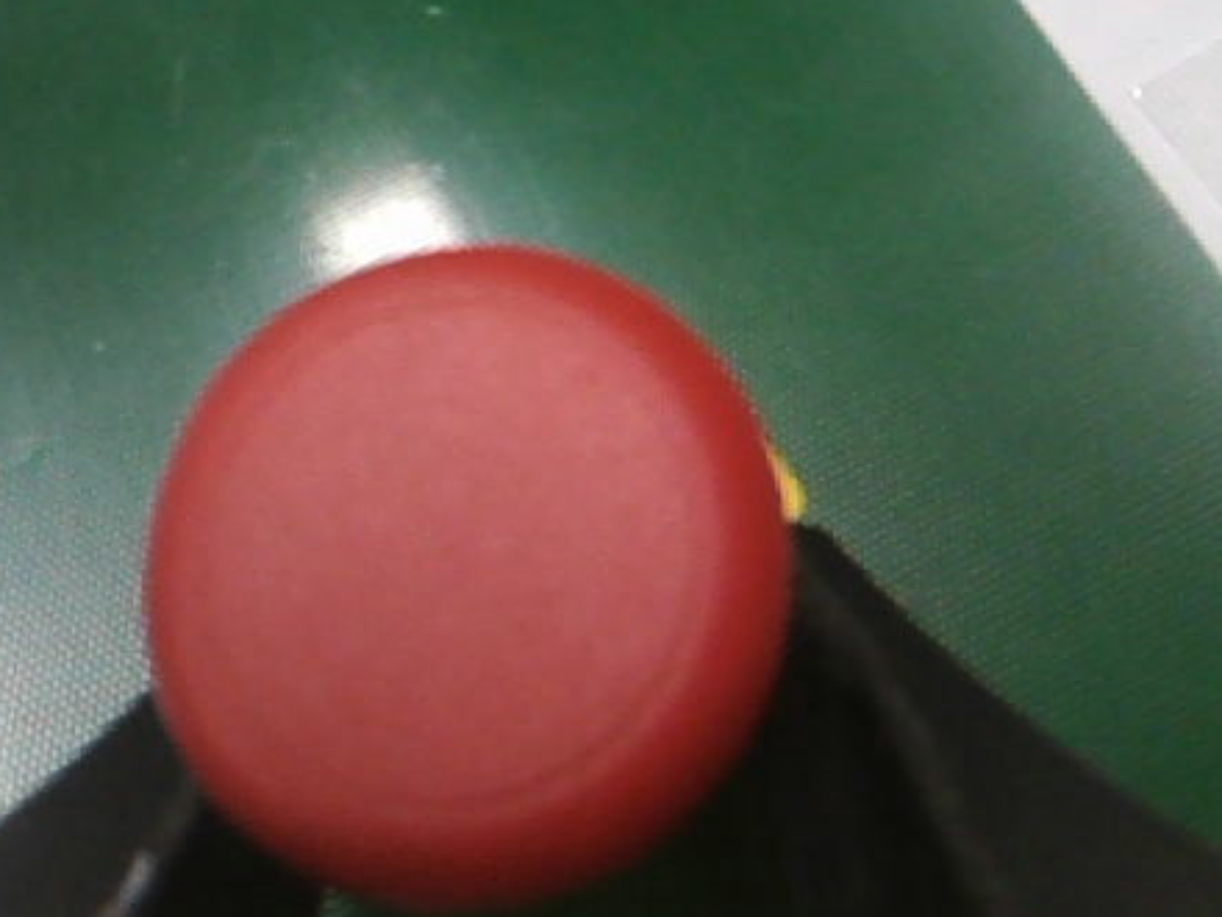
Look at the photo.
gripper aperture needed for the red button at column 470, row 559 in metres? 0.037 m
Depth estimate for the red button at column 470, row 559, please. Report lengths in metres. 0.076 m
